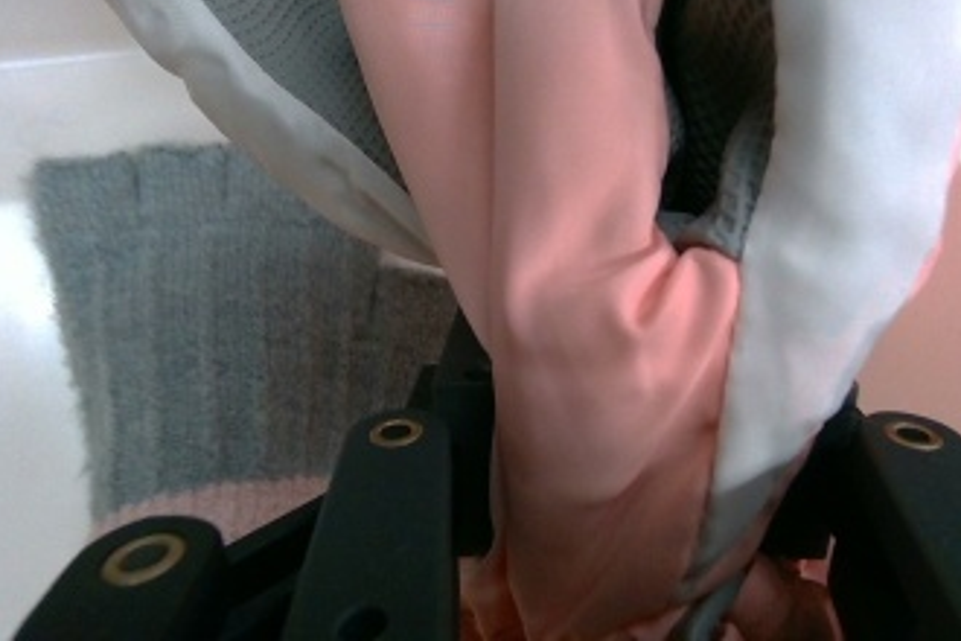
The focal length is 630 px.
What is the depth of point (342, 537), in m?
0.055
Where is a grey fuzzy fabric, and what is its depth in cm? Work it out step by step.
Pixel: (251, 330)
Opposite edges: (222, 148), (286, 476)
Size in pixels = sqrt((286 - 222)**2 + (476 - 148)**2) = 334 px
Actual size ~ 10.7 cm
Distance = focal length * actual size / size in pixels = 630 * 10.7 / 334 = 20.2 cm
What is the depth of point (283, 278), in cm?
20.0
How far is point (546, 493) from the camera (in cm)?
7.1
